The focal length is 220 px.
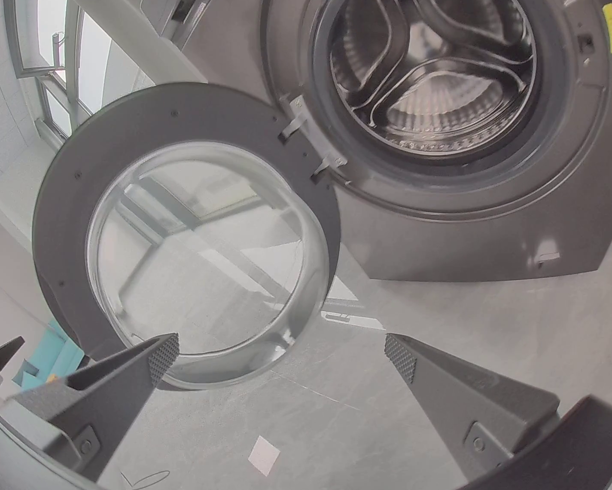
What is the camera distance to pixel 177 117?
8.12 inches

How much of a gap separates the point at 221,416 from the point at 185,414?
0.708ft

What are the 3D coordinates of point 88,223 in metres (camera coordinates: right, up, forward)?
(-0.244, 0.019, 0.181)

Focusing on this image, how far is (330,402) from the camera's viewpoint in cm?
51.1

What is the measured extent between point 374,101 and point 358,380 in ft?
2.248

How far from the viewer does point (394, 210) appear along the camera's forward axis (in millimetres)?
389

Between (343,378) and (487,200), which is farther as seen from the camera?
(343,378)

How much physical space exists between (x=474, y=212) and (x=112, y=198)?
1.674 ft

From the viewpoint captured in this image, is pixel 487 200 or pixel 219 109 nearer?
pixel 219 109

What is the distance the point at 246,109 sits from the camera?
248 mm

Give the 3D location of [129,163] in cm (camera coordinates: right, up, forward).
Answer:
(-19.6, 8.8, 19.2)

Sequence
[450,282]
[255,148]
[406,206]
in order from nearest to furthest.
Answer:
[255,148]
[406,206]
[450,282]

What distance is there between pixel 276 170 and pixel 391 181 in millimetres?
177

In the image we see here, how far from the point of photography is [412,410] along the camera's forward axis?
0.402 metres

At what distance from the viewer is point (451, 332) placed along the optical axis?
457mm

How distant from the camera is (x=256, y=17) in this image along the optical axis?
0.610ft

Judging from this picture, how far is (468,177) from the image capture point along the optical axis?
0.284 meters

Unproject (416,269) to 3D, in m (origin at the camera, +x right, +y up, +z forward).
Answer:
(0.266, -0.061, 0.515)

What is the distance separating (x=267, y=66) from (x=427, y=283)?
60.1cm

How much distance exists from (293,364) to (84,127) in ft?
2.390

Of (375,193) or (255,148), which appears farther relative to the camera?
(375,193)

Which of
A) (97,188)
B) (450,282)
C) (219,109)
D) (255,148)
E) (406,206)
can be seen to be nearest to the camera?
(97,188)

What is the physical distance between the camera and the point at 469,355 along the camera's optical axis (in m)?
0.402
